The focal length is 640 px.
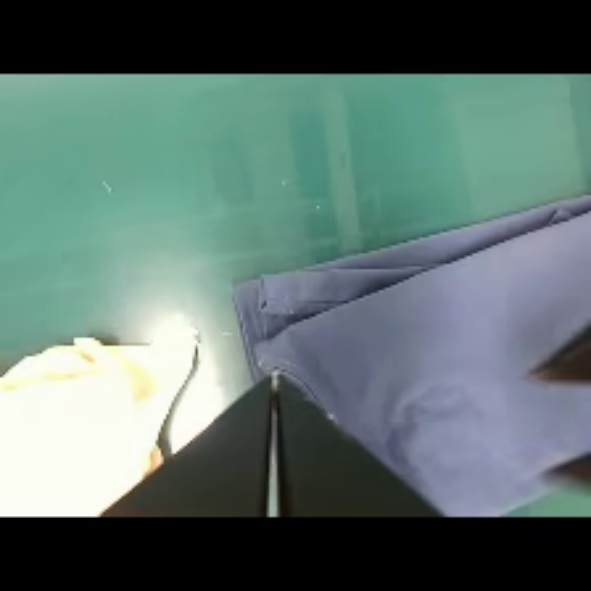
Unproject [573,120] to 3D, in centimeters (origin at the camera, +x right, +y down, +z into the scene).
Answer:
(21.1, -13.2, 44.9)

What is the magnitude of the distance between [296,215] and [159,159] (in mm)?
109

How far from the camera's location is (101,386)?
0.40 m

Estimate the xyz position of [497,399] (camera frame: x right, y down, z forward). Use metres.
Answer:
(0.148, 0.063, 0.422)

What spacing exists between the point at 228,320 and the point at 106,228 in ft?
0.36

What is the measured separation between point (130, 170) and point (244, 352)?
158mm

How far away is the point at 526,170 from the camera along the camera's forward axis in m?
0.45

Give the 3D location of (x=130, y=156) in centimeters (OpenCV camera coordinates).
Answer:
(-10.6, -10.9, 46.6)

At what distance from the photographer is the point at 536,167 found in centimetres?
45.0

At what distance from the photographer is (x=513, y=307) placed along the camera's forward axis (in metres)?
0.43

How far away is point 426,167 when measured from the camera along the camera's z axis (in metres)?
0.46

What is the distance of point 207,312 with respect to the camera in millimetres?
454

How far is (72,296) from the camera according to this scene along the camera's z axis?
0.45 m

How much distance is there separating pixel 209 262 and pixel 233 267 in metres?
0.02

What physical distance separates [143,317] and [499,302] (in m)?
0.25

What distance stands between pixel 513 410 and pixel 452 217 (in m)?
0.14

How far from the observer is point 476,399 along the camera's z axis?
422mm

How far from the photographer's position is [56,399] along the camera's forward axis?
1.271 ft
